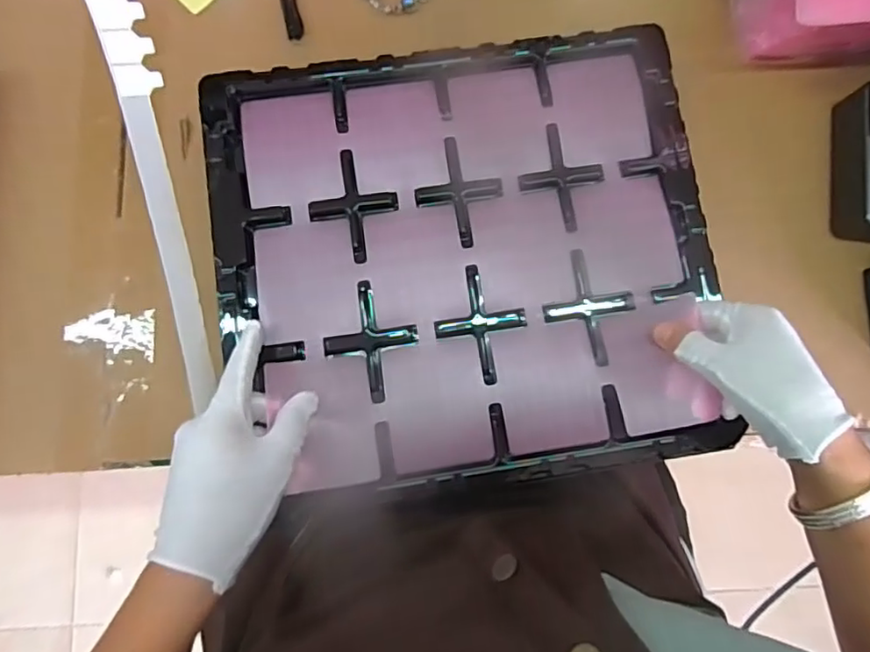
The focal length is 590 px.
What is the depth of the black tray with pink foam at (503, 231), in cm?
44.3
